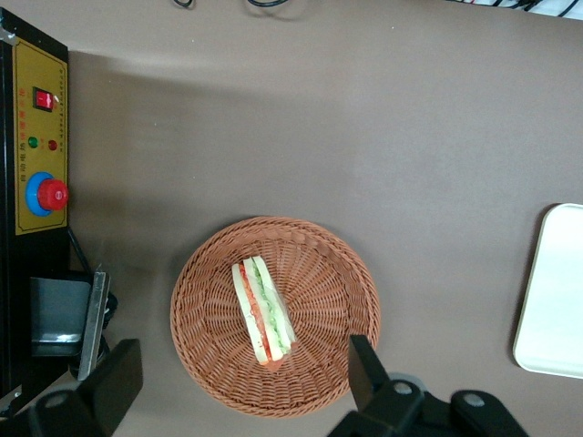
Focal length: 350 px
[request] Which way, left or right, would the sandwich travel in the picture if someone kicked it straight at the red stop button @ 46,193?
[reply] Left.
[request] A person stands across from the camera looking straight at it. To that person, is the red stop button @ 46,193 on the left or right side of the sandwich?
[reply] Right.
[request] A curtain is raised over the photo from its bottom edge. Which of the sandwich or the red stop button @ 46,193 gets covered first?
[reply] The sandwich.
